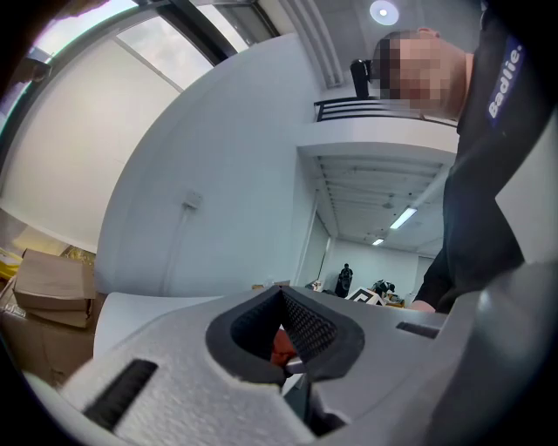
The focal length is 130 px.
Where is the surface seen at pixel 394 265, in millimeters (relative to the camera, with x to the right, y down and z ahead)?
(4588, 1734, 4169)

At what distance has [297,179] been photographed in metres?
1.670

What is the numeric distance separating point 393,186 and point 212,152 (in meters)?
2.630

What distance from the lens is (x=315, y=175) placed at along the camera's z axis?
2.088 metres

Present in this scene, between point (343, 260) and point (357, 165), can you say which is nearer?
point (357, 165)

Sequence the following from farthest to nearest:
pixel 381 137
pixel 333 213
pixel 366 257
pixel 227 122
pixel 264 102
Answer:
1. pixel 366 257
2. pixel 333 213
3. pixel 381 137
4. pixel 264 102
5. pixel 227 122

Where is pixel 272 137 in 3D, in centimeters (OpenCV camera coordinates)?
(-7.3, -79.8, 110.5)

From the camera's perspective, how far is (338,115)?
158.9cm

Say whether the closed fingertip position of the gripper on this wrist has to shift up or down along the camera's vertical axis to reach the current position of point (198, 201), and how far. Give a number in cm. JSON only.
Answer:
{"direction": "up", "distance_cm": 16.5}

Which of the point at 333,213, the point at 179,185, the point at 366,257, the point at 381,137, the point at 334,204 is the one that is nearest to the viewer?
the point at 179,185

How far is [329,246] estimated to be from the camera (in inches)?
198.33

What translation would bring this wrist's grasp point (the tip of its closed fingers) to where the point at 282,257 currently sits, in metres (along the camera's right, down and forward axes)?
(0.025, 0.377, 1.460)

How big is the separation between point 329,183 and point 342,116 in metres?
1.225

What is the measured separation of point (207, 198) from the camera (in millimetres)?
699

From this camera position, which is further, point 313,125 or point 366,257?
point 366,257

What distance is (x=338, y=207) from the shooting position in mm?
3252

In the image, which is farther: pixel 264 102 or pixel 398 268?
pixel 398 268

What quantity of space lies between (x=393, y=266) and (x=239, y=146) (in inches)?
248.62

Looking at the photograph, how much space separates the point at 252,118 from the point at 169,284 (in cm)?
124.7

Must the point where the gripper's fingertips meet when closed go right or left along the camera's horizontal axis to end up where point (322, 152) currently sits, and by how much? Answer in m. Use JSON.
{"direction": "right", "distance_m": 0.507}

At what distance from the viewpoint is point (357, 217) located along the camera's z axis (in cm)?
336.2

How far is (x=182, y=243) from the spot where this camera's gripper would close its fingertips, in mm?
718

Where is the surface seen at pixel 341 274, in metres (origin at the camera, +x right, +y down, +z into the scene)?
(2.343, 2.025, 4.591)

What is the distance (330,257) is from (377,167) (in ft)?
13.401

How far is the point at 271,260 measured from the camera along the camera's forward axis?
136.1 cm

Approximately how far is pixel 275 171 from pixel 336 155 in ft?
3.690

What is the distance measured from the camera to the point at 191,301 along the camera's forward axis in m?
0.509
